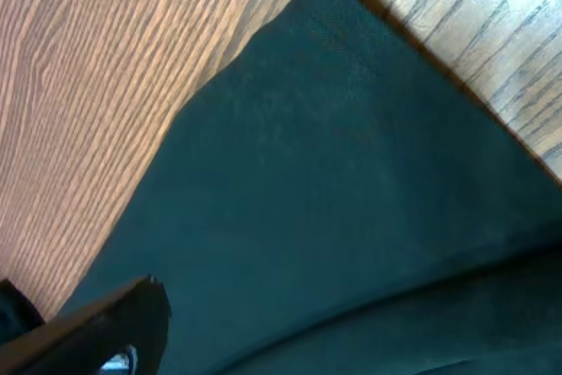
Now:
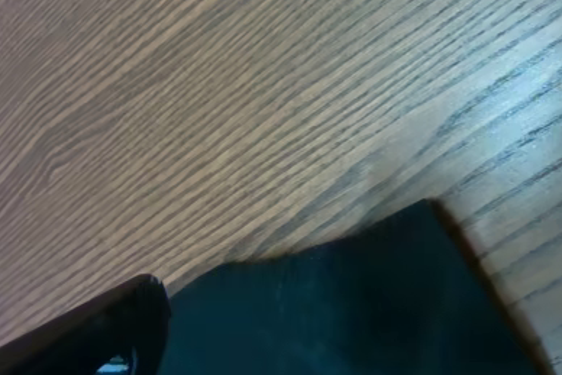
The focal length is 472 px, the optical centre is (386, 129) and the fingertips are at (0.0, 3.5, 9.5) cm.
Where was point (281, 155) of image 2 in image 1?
out of view
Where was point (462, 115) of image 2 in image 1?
out of view
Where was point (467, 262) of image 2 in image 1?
[380, 16]
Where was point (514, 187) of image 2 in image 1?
out of view
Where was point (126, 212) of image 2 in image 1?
[109, 86]
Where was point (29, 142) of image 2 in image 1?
[14, 57]
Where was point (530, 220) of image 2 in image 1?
out of view
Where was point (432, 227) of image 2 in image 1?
out of view
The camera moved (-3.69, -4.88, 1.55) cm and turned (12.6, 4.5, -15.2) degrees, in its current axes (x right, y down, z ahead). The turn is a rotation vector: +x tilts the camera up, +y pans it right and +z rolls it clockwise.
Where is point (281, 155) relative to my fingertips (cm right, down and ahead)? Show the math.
Match in image 1: out of view, so can't triangulate
Depth by eye ≈ 18.6 cm
Right of the camera = (x - centre x) · depth / focal length = (281 - 386) · 18.6 / 472 = -4.1 cm
Down from the camera = (y - centre y) · depth / focal length = (155 - 129) · 18.6 / 472 = 1.0 cm
From the fingertips = (right, down, depth) - fingertips = (-4.1, 1.0, 18.6) - (0.0, 3.5, 9.5) = (-4.1, -2.5, 9.1) cm
If I closed now, would that point be between the fingertips? no
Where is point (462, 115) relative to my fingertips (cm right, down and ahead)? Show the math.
Match in image 1: out of view, so can't triangulate
Depth by eye ≈ 15.8 cm
Right of the camera = (x - centre x) · depth / focal length = (462 - 386) · 15.8 / 472 = 2.5 cm
Down from the camera = (y - centre y) · depth / focal length = (115 - 129) · 15.8 / 472 = -0.5 cm
From the fingertips = (right, down, depth) - fingertips = (2.5, -0.5, 15.8) - (0.0, 3.5, 9.5) = (2.5, -4.0, 6.3) cm
If I closed now, would that point be between the fingertips? no
